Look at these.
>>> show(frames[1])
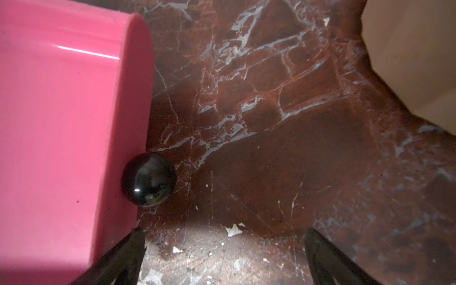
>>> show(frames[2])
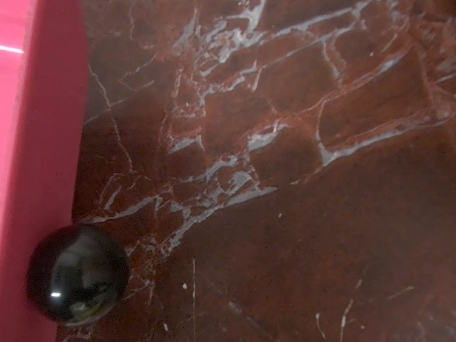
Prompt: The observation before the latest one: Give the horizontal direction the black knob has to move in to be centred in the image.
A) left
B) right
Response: B)

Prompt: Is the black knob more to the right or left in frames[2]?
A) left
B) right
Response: A)

